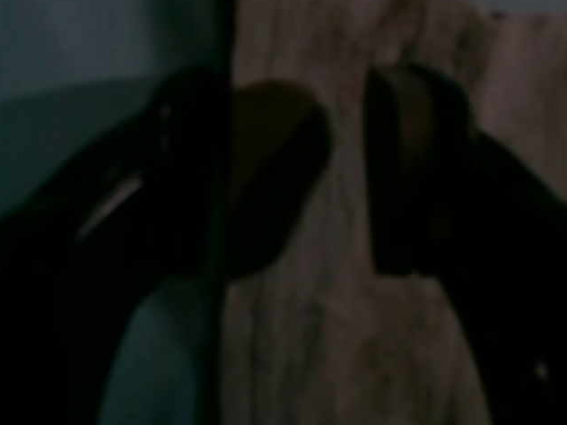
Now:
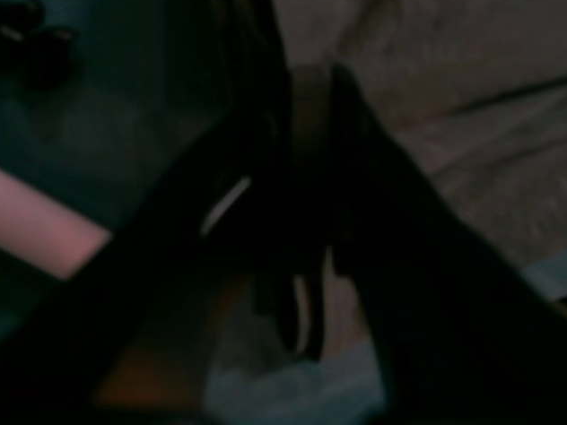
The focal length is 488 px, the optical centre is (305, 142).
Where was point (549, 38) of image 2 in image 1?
out of view
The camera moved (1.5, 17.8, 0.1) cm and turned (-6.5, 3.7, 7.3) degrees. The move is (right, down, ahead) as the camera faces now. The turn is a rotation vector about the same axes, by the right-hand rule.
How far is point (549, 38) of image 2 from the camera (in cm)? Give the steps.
In image 1: out of view, so can't triangulate
Depth by eye ≈ 18.0 cm
